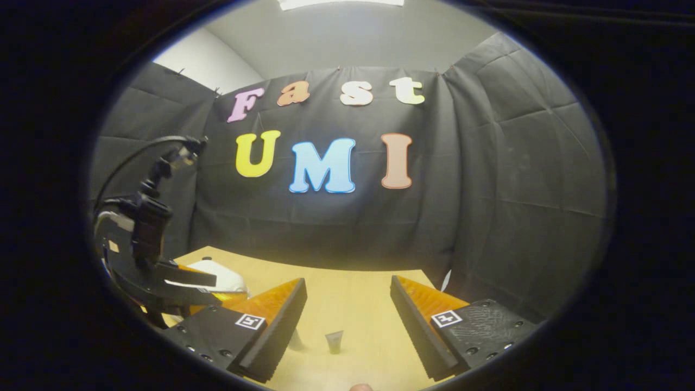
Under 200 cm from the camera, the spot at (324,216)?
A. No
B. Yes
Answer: B
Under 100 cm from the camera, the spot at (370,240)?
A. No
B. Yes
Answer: B
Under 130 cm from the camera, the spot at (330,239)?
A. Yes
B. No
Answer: A
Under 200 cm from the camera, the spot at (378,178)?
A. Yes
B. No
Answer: A
